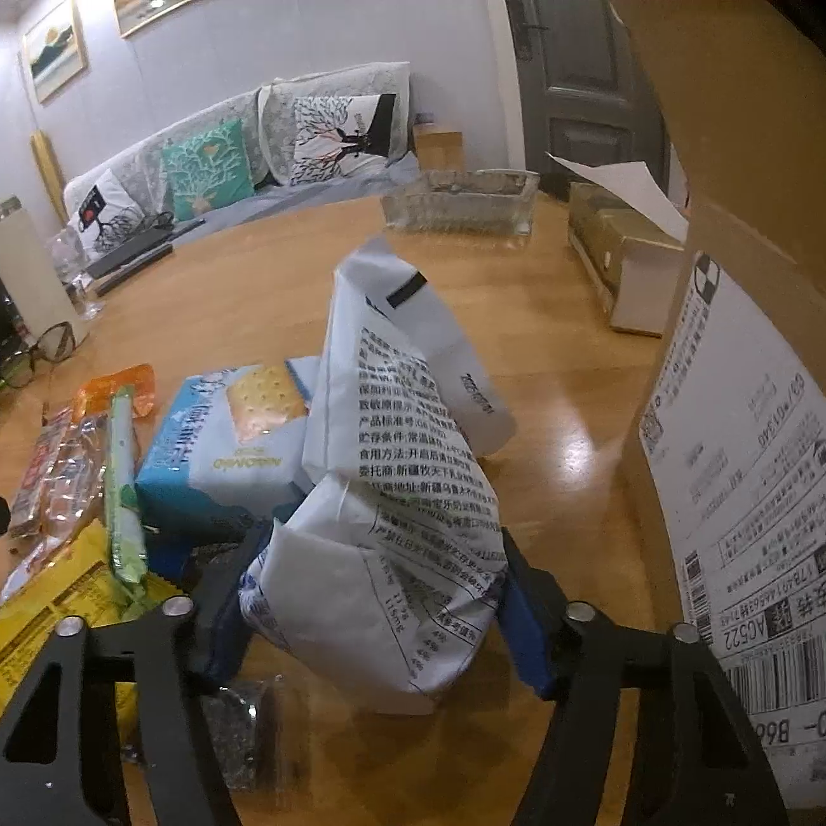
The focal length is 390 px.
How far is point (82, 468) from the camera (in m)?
0.189
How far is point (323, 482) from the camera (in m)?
0.087
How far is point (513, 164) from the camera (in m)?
1.313
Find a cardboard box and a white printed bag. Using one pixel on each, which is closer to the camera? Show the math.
Cardboard box: pixel (631, 262), depth ~ 16.7 cm
White printed bag: pixel (380, 581), depth ~ 8.2 cm
Depths: 8.2 < 16.7
Answer: white printed bag
